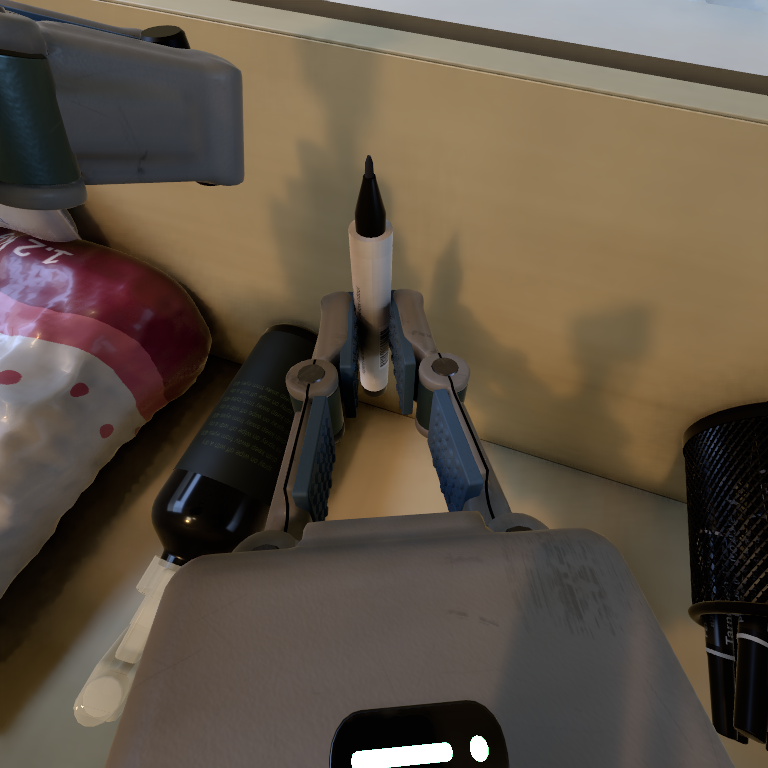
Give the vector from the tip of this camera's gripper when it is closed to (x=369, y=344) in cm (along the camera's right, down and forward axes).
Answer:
(-0.2, 0.1, 0.9)

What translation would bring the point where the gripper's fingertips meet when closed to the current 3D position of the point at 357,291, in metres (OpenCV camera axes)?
(-0.006, -0.015, -0.012)

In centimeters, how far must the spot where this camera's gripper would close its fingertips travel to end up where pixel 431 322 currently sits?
8.3

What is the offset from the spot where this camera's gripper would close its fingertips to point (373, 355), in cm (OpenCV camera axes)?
(-0.1, 0.5, 1.5)

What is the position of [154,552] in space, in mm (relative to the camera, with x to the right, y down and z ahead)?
(-160, 117, 248)

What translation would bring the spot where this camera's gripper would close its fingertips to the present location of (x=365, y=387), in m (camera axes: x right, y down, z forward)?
(-0.005, 0.019, 0.039)

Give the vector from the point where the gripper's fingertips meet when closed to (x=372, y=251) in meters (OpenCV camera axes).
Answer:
(0.000, -0.023, -0.027)

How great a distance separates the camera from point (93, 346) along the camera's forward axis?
0.22 m

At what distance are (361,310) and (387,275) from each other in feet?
0.06

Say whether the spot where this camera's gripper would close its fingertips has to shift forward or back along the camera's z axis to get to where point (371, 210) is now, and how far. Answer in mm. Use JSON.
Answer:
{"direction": "back", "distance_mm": 35}

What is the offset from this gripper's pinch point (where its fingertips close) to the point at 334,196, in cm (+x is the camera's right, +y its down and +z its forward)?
(-1.9, -6.8, 2.7)

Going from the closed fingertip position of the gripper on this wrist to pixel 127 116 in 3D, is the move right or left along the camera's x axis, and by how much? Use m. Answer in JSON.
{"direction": "left", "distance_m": 0.046}

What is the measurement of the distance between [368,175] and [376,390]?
9.9cm

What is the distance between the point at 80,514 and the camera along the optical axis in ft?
0.85

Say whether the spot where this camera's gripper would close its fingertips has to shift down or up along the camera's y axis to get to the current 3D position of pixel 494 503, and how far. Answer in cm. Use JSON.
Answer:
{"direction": "down", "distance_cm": 4.5}

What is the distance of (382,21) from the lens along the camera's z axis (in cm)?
13.2

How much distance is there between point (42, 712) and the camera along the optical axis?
0.667ft

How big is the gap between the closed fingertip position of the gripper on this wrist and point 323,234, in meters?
0.08

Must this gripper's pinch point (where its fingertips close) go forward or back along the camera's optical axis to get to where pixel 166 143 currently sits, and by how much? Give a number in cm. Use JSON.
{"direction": "back", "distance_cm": 5.8}
